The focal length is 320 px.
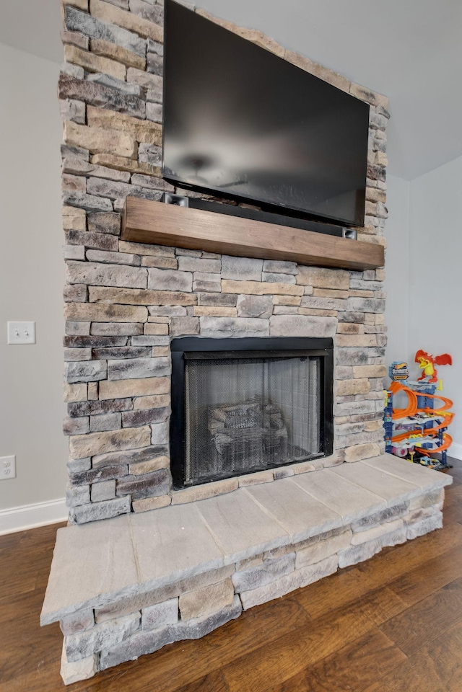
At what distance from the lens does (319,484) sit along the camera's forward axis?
1.55 metres

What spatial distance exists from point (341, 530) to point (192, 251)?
135cm

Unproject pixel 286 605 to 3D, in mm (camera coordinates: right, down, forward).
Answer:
(206, 955, 1188)

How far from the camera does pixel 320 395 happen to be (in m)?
1.78

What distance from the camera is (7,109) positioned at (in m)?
1.57

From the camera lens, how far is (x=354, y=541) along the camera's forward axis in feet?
4.60

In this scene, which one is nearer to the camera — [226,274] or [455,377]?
[226,274]

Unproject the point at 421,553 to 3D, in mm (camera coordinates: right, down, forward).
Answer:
(869, 947, 1469)

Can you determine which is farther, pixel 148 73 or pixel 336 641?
pixel 148 73

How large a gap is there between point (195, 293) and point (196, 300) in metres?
0.03

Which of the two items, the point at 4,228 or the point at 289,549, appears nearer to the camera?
the point at 289,549

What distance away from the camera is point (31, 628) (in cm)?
109

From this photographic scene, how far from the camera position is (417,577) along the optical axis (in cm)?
132

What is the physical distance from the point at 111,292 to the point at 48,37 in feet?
4.35

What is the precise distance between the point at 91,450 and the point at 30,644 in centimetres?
61

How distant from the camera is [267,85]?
1.49m

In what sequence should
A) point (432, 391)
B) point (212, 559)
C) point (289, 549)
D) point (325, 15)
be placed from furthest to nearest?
point (432, 391), point (325, 15), point (289, 549), point (212, 559)

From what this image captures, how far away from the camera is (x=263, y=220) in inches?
57.0

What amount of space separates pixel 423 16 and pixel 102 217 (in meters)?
1.76

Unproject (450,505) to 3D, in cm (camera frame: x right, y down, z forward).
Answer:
(128, 93, 188)

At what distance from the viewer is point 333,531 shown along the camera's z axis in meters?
1.35

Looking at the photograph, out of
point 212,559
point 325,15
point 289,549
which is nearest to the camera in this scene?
point 212,559

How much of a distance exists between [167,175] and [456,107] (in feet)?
6.87
